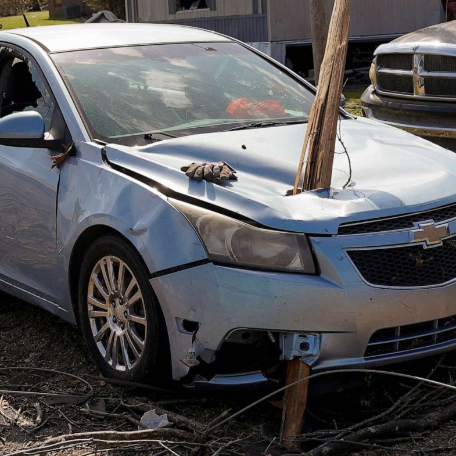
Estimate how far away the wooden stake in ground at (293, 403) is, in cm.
374.2
